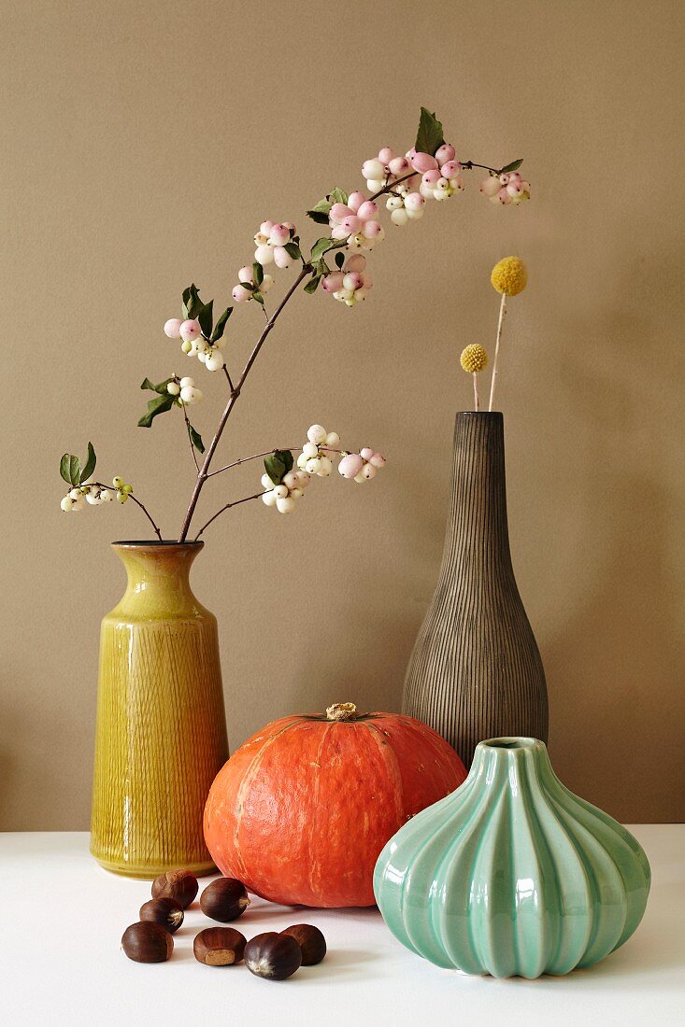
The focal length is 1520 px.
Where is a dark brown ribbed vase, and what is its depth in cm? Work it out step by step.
Position in the image: (477, 612)
Endpoints: (470, 763), (477, 415)
Apparent size = sqrt((477 - 470)**2 + (763 - 415)**2) = 348 px
True size ~ 25.2 cm
Depth = focal length * true size / apparent size = 1520 * 25.2 / 348 = 110.1 cm
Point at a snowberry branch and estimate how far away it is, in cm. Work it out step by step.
Position in the image: (335, 280)
Endpoints: (80, 506), (455, 149)
Apparent size = sqrt((455 - 80)**2 + (506 - 149)**2) = 518 px
True size ~ 36.7 cm
Depth = focal length * true size / apparent size = 1520 * 36.7 / 518 = 107.7 cm
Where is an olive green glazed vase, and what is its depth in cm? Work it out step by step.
Position in the image: (155, 718)
Endpoints: (149, 875), (164, 542)
Apparent size = sqrt((164 - 149)**2 + (875 - 542)**2) = 333 px
True size ~ 23.3 cm
Depth = focal length * true size / apparent size = 1520 * 23.3 / 333 = 106.4 cm
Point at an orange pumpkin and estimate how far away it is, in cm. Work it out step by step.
Position in the image: (324, 801)
Endpoints: (213, 859), (443, 739)
Apparent size = sqrt((443 - 213)**2 + (859 - 739)**2) = 259 px
True size ~ 16.9 cm
Depth = focal length * true size / apparent size = 1520 * 16.9 / 259 = 99.2 cm
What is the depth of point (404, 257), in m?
1.20
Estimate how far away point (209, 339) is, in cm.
107.5
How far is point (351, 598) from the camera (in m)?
1.21
